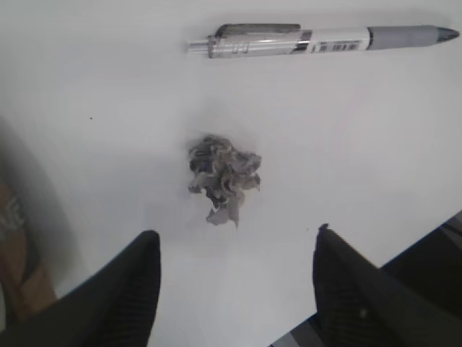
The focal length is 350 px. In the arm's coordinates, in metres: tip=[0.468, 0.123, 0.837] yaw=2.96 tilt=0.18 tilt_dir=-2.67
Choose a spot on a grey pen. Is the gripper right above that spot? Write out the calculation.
Grey pen: pixel (234, 40)
Spot straight below the gripper: (221, 200)
Gap right in the picture: about 0.010 m
Gap up in the picture: about 0.074 m
Picture right, in the arm's axes = (cos(yaw), sin(yaw)) = (cos(2.96), sin(2.96)) = (-0.984, 0.181)
Picture up, in the arm's axes = (-sin(yaw), cos(yaw)) = (-0.181, -0.984)
Move = gap right * picture right + gap up * picture up = 0.010 * (-0.984, 0.181) + 0.074 * (-0.181, -0.984) = (-0.023, -0.071) m
Target = tip + move = (0.468, 0.123) + (-0.023, -0.071) = (0.445, 0.052) m
Length of the move = sqrt((-0.023)^2 + (-0.071)^2) = 0.075 m
Lined up (within 0.02 m)? 0.075 >= 0.02, so no
